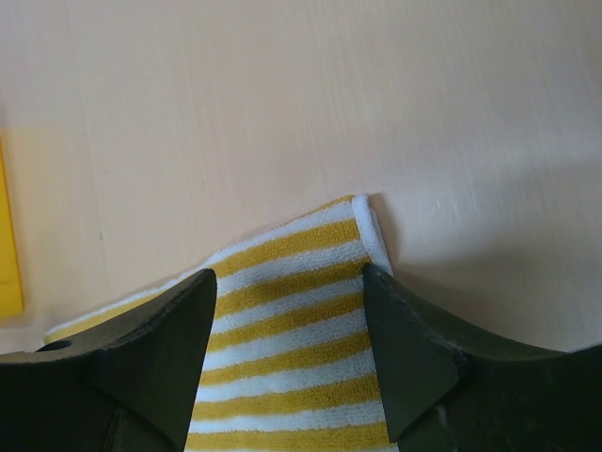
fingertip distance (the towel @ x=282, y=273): 14 mm.
